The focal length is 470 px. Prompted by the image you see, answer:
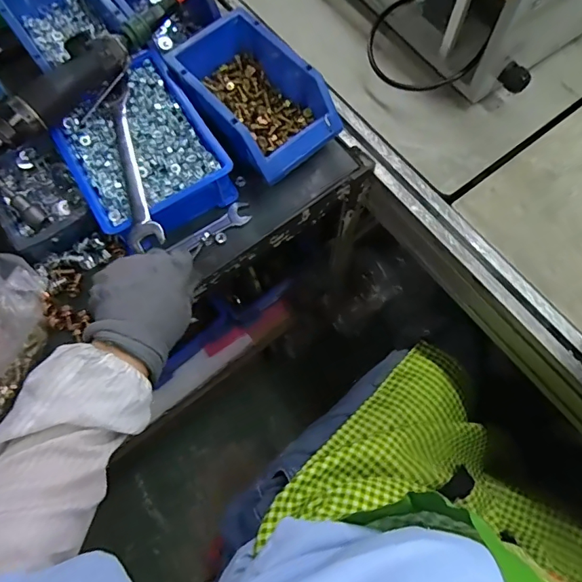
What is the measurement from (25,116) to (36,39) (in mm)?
187

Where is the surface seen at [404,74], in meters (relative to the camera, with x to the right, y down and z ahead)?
(0.147, -0.280, 0.604)

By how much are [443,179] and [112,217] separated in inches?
14.59

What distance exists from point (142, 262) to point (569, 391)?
1.480 ft

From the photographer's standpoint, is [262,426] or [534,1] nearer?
[534,1]

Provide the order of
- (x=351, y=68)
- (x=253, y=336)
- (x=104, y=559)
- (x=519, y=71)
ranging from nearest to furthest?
(x=104, y=559) < (x=519, y=71) < (x=351, y=68) < (x=253, y=336)

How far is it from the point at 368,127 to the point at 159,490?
924 mm

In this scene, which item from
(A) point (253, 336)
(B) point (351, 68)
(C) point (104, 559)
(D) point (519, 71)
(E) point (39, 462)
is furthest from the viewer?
(A) point (253, 336)

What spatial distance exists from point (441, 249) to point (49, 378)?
411 mm

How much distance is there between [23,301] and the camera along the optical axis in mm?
454

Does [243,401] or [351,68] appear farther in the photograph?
[243,401]

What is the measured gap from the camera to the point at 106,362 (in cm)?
35.2

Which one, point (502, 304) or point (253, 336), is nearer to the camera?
point (502, 304)

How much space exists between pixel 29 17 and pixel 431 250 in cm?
57.0

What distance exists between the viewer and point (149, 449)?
1.08 m

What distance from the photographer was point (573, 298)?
19.54 inches

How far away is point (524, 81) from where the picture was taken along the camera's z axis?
1.746 ft

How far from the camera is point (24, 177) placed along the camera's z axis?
53.0 cm

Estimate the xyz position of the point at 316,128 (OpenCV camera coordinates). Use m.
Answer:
(0.028, -0.181, 0.522)

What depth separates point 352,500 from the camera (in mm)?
460

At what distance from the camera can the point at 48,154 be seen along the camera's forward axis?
53.4 centimetres

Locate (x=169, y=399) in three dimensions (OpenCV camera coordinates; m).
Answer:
(-0.219, 0.194, 0.840)

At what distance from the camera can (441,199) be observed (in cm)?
53.9
